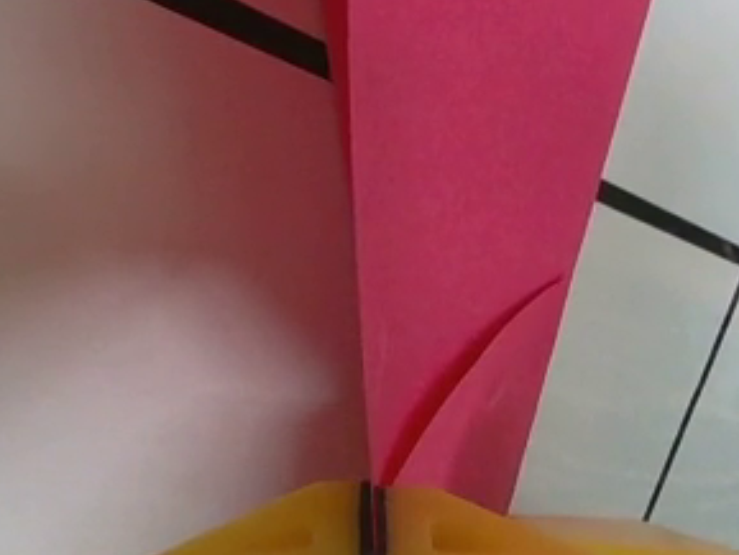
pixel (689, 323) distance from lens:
224 mm.
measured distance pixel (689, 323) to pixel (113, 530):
142 mm.
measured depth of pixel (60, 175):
101 mm.
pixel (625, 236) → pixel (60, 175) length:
118 mm.
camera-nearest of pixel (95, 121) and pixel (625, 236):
Pixel (95, 121).
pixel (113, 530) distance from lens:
125 mm.
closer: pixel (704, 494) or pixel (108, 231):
Pixel (108, 231).
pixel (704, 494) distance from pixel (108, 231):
206 mm.
